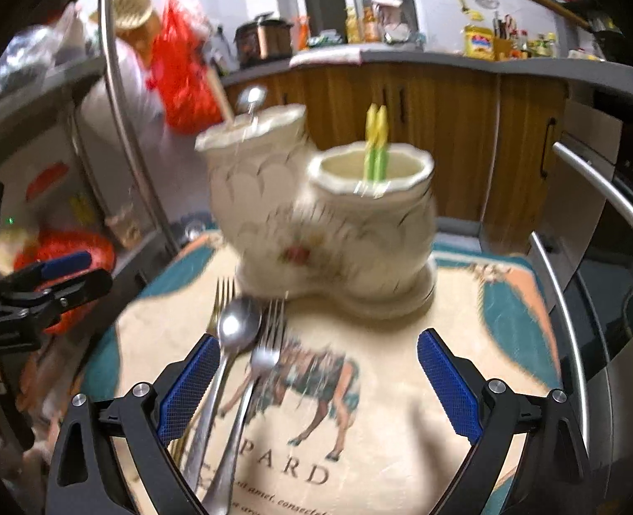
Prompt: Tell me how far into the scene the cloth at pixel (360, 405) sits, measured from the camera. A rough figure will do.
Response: around 15 cm

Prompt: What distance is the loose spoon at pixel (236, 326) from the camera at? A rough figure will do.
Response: around 20 cm

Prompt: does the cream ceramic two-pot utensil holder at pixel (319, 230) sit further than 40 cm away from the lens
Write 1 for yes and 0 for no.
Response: 0

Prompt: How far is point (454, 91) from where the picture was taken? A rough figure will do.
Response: around 68 cm

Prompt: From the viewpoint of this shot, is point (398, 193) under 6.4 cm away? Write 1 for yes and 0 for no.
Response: 0

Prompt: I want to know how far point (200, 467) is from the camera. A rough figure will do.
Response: around 12 cm

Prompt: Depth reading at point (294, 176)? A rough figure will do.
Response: around 16 cm

